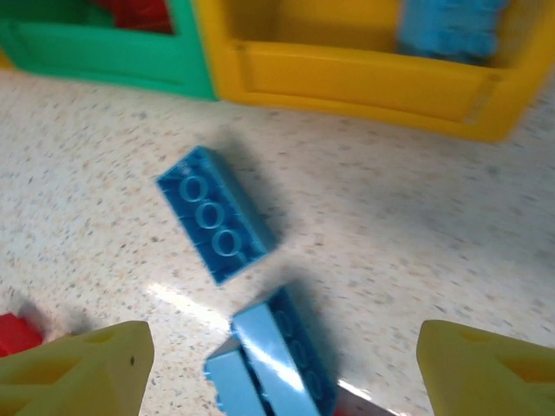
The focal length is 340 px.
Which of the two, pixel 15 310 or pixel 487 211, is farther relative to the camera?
pixel 15 310

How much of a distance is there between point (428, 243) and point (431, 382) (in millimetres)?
87

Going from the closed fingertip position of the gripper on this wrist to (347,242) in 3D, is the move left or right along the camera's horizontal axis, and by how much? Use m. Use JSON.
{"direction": "right", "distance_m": 0.033}

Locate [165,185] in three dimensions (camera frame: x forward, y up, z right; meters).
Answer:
(0.174, 0.014, -0.058)

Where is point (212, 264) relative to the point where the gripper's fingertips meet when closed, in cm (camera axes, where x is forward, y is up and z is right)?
(7.5, 0.8, -3.4)

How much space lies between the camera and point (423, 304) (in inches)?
6.41

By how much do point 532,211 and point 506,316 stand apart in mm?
49

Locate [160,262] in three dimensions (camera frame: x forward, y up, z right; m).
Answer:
(0.201, -0.030, -0.070)

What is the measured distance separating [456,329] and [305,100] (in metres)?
0.101

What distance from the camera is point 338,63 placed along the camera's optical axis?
12.8 cm

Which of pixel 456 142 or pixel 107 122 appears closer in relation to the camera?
pixel 456 142

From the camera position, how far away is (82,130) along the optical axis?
0.705 feet

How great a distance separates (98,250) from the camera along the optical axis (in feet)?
0.701

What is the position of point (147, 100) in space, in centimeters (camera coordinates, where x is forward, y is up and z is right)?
(20.1, 6.6, -7.8)

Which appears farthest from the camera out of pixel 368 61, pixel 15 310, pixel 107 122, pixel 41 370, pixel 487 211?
pixel 15 310

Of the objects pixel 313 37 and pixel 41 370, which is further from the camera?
pixel 313 37

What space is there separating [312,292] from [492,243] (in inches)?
3.46

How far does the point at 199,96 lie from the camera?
0.157 meters

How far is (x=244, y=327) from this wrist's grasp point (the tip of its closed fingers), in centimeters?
6.6

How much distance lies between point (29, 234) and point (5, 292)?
0.047m

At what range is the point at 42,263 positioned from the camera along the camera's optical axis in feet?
0.742

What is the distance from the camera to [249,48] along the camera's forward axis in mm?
133

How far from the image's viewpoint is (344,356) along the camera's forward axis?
173 millimetres

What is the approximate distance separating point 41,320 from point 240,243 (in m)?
0.166

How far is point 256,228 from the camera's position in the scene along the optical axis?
0.166 metres

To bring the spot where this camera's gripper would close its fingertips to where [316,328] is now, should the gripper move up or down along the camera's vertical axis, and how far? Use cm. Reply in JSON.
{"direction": "down", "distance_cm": 2.7}

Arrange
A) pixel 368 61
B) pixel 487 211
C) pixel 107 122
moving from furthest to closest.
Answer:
pixel 107 122
pixel 487 211
pixel 368 61
